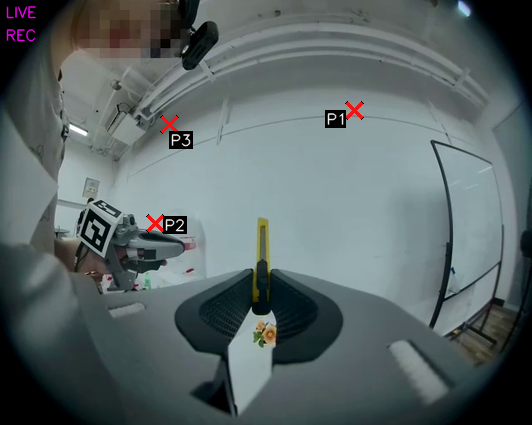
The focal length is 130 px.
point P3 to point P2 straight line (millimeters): 1640
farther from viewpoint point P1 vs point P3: point P3
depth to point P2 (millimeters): 1243
